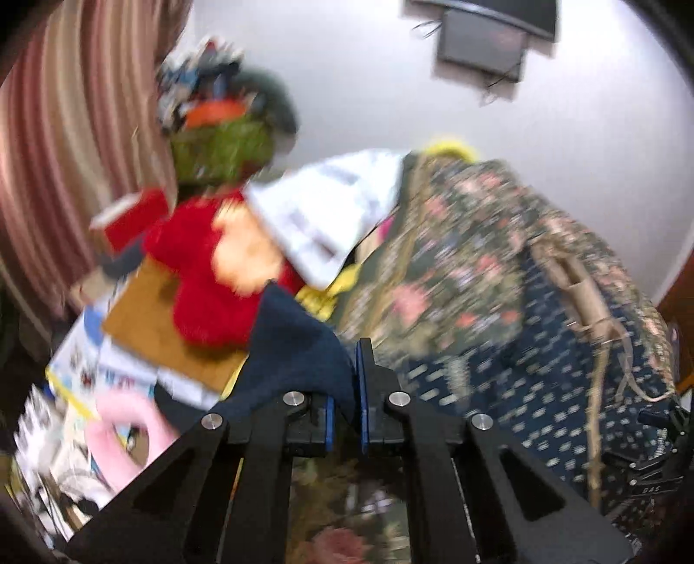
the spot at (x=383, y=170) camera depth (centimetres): 58
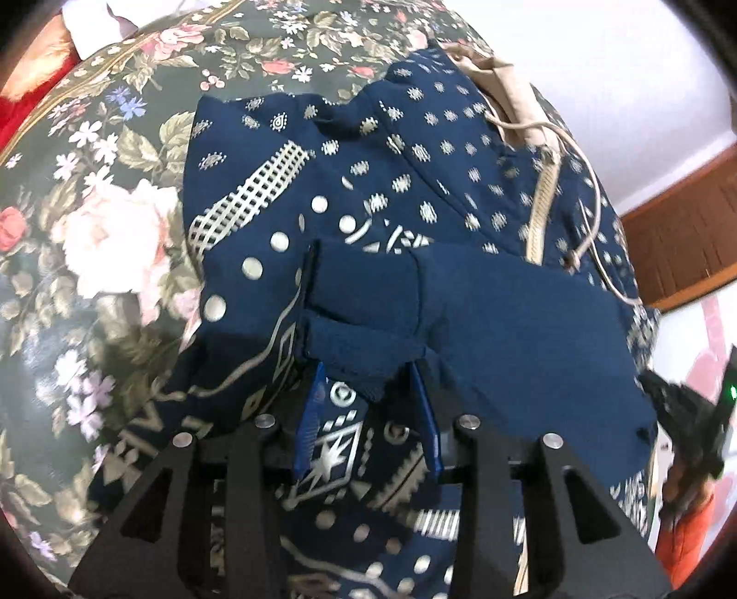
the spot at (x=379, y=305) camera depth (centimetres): 12
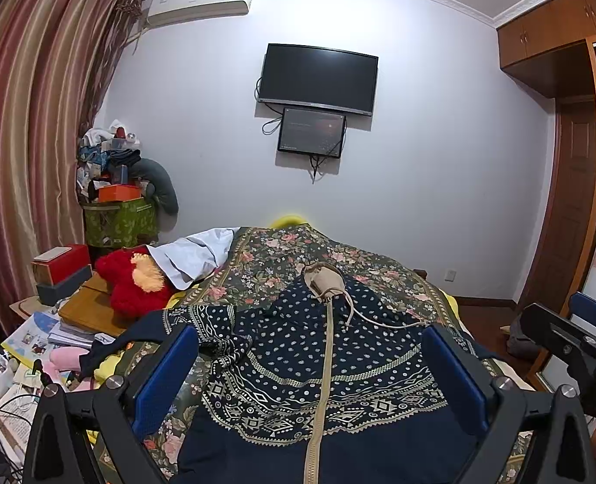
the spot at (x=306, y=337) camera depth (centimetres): 57
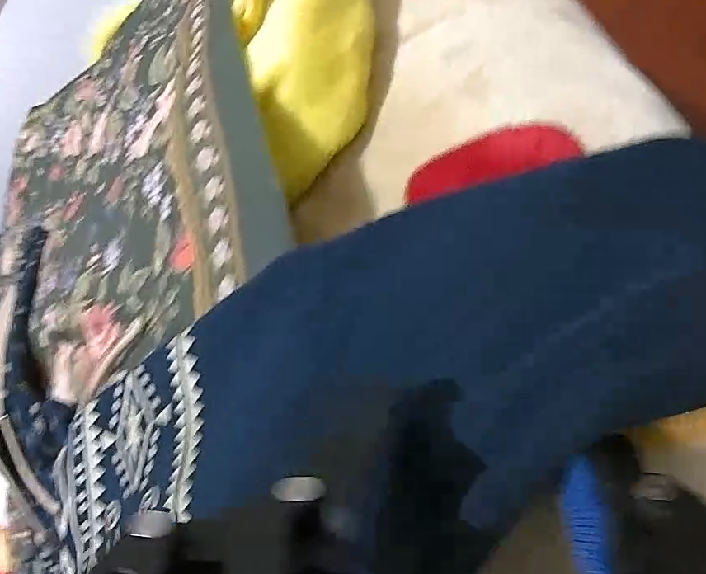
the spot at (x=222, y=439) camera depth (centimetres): 15
